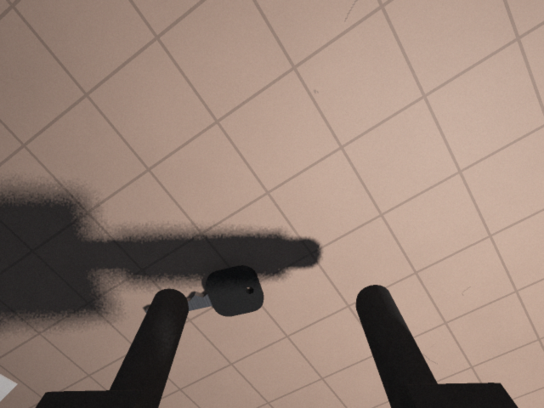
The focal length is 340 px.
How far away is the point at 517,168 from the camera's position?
0.143 metres

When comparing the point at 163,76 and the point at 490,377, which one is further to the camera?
the point at 490,377

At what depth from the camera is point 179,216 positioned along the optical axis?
0.503 feet

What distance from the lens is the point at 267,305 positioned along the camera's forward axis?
0.172m

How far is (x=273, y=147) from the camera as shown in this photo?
0.141 metres

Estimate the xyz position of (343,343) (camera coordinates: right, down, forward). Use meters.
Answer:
(0.038, 0.074, 0.181)

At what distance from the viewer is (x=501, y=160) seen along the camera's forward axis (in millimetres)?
141

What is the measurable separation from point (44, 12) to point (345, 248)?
0.150 m

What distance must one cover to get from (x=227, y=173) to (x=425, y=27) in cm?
9.2

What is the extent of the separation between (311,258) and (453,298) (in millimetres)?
74

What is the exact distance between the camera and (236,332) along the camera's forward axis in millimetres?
179

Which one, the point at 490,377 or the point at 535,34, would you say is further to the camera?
the point at 490,377

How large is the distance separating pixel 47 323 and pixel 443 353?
209 millimetres

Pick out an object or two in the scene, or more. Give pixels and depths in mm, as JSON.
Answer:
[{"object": "key", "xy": [229, 292], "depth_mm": 165}]

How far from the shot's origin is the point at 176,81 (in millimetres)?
131

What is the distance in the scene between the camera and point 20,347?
0.185 meters

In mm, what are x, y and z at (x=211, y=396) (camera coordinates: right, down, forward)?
(-35, 111, 198)

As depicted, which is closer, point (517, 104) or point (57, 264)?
point (517, 104)
